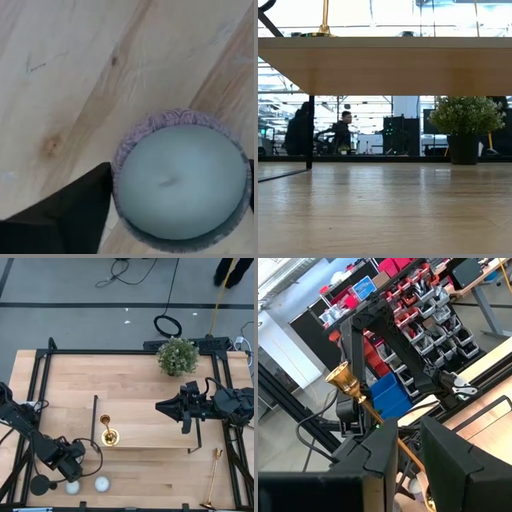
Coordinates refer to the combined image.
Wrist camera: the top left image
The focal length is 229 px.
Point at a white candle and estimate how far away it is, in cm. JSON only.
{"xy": [178, 180], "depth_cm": 9.1}
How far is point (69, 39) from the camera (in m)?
0.112
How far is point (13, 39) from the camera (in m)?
0.112
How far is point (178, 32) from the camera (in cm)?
11.2
